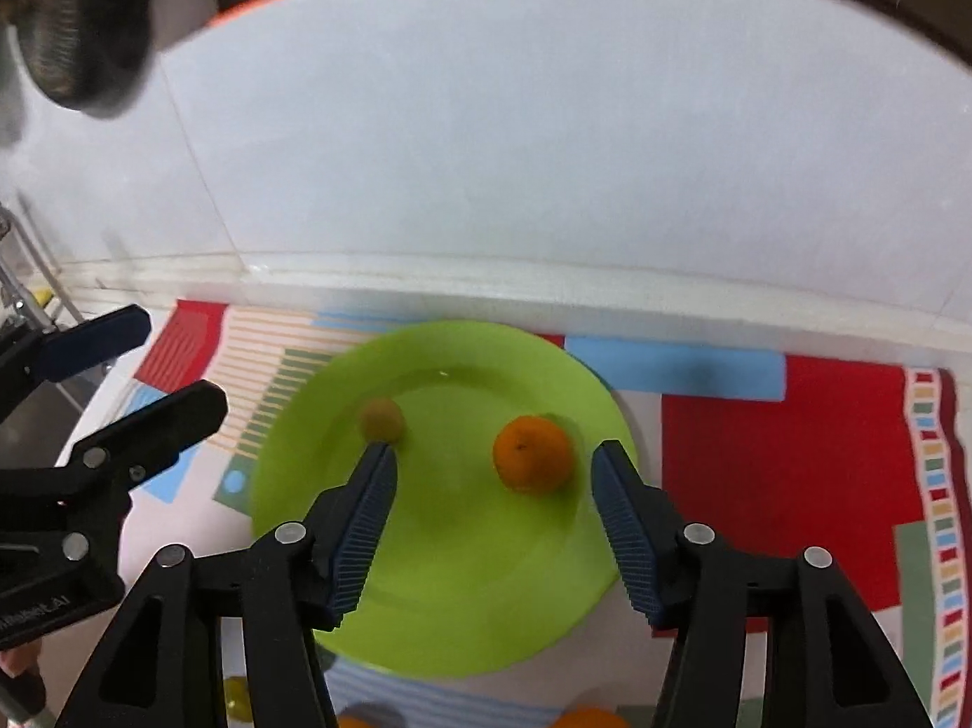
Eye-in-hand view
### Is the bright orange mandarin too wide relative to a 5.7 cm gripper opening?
Nope

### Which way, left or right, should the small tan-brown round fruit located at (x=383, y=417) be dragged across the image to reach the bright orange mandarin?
Right

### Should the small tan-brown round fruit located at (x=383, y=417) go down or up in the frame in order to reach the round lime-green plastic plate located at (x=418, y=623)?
Down

